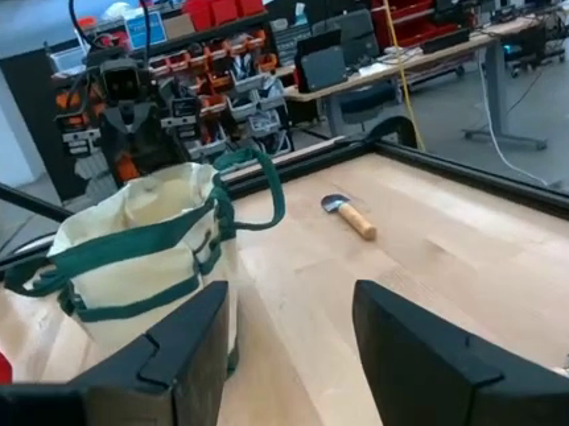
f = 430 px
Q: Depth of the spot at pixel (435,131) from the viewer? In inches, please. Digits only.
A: 146.5
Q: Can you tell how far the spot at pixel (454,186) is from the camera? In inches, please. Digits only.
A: 22.5
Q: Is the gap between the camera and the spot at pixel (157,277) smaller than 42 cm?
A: yes
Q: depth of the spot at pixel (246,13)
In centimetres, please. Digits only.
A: 225.9
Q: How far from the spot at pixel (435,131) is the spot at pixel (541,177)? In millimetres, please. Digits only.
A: 1330
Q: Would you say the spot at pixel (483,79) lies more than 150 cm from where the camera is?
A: yes
